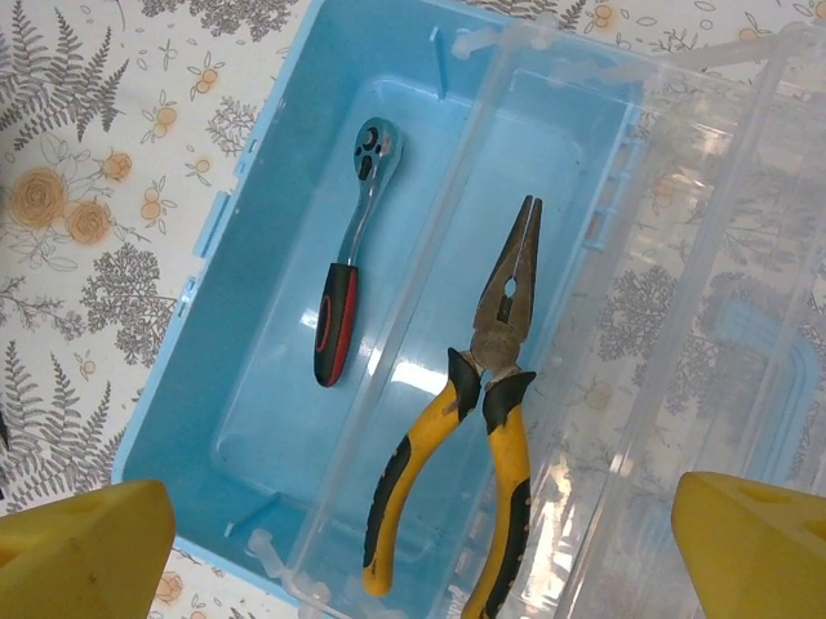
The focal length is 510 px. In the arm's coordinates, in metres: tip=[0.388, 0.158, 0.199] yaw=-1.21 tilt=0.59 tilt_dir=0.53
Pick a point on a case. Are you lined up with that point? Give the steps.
Case: pixel (195, 374)
Spot straight below the gripper: (450, 440)
Gap right in the image: about -0.125 m
Gap up in the image: about 0.028 m
Image right, in the arm's axes = (cos(yaw), sin(yaw)) = (cos(-1.21), sin(-1.21)) = (0.353, -0.936)
Image up, in the arm's axes = (-sin(yaw), cos(yaw)) = (0.936, 0.353)
Move = gap right * image right + gap up * image up = -0.125 * (0.353, -0.936) + 0.028 * (0.936, 0.353) = (-0.018, 0.127) m
New position = tip + move = (0.388, 0.158) + (-0.018, 0.127) = (0.370, 0.285) m
Distance to move = sqrt((-0.018)^2 + 0.127^2) = 0.128 m
Lined up (within 0.02 m)? 0.128 >= 0.02, so no
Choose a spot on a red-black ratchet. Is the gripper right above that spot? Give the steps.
Red-black ratchet: pixel (350, 290)
Spot straight below the gripper: (450, 440)
Gap right in the image: about -0.055 m
Gap up in the image: about 0.071 m
Image right, in the arm's axes = (cos(yaw), sin(yaw)) = (cos(-1.21), sin(-1.21)) = (0.353, -0.936)
Image up, in the arm's axes = (-sin(yaw), cos(yaw)) = (0.936, 0.353)
Move = gap right * image right + gap up * image up = -0.055 * (0.353, -0.936) + 0.071 * (0.936, 0.353) = (0.047, 0.077) m
New position = tip + move = (0.388, 0.158) + (0.047, 0.077) = (0.435, 0.235) m
Distance to move = sqrt(0.047^2 + 0.077^2) = 0.090 m
Lined up (within 0.02 m)? 0.090 >= 0.02, so no
